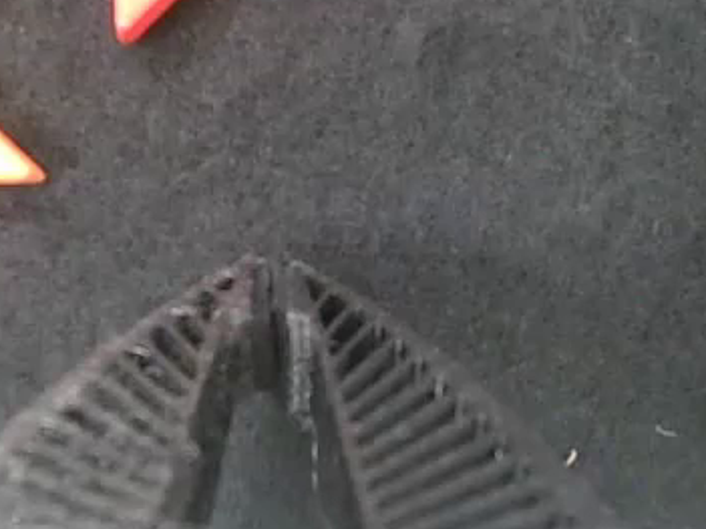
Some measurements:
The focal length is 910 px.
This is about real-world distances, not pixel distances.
How far is point (x=684, y=425) located from point (x=163, y=131)? No need to be exact.
Approx. 9 centimeters.

Depth to point (x=381, y=49), please. No need to be exact.
Approx. 14 centimeters.

how far is it point (x=13, y=234) to point (x=493, y=59)
No need to be exact.
Approx. 8 centimeters.

What's the distance from my viewpoint to point (x=163, y=131)? No need to be exact.
Approx. 14 centimeters.

